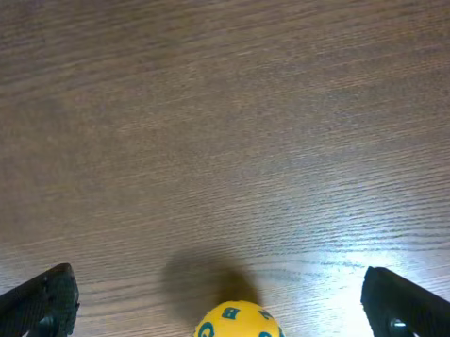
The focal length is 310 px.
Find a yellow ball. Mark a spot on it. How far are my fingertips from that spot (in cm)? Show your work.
Where the fingertips would meet: at (223, 281), depth ≈ 9.5 cm
Yellow ball: at (238, 321), depth ≈ 19.3 cm
Ahead = object depth − fingertip depth = 19.3 − 9.5 = 9.8 cm
Right of the fingertips ≈ 0.9 cm
Down from the fingertips ≈ 6.2 cm
Total distance = √(ahead² + right² + down²) = √(9.8² + 0.9² + 6.2²) = 11.6 cm
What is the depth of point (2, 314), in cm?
6.3
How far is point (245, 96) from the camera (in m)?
0.209
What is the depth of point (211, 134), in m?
0.213
